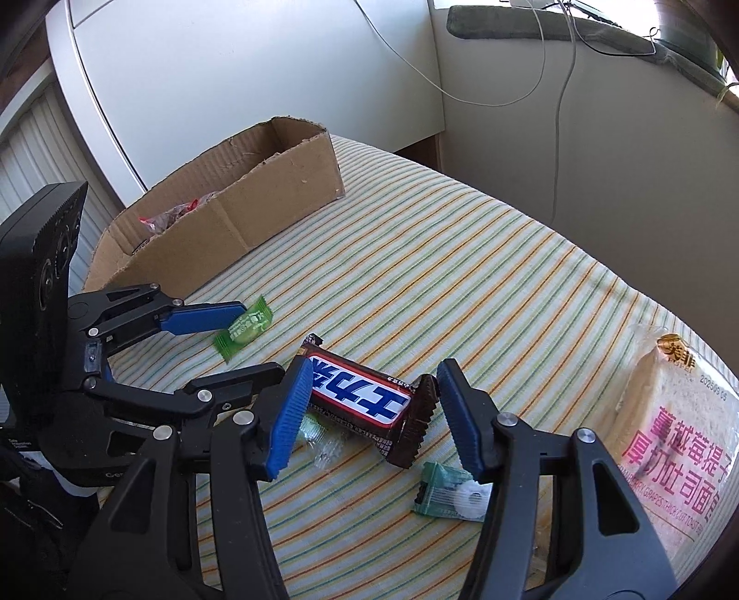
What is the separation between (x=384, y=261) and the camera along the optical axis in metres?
0.184

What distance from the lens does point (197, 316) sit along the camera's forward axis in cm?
15.4

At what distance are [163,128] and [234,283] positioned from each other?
12.24 inches

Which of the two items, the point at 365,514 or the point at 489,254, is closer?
the point at 365,514

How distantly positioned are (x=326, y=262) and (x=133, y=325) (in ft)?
0.447

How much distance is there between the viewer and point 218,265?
20.5 cm

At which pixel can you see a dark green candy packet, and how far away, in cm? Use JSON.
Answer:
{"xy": [450, 494], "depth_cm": 9.2}

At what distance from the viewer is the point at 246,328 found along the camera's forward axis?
6.56 inches

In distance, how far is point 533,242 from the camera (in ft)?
0.554

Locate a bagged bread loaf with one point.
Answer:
(674, 434)

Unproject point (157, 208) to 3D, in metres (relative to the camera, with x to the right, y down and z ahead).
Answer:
(-0.264, -0.102, 0.268)

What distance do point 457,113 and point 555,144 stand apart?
0.805ft

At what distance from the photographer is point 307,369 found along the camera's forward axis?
0.359 feet

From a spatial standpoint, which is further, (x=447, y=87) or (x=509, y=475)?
(x=447, y=87)

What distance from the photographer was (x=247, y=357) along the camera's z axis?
0.525 feet

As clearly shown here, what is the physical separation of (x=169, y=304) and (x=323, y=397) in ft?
0.380

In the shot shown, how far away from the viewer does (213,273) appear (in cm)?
20.6

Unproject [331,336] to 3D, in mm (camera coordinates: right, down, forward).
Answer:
(-22, 25, 158)

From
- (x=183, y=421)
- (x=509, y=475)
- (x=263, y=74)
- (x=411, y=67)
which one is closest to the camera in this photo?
(x=509, y=475)
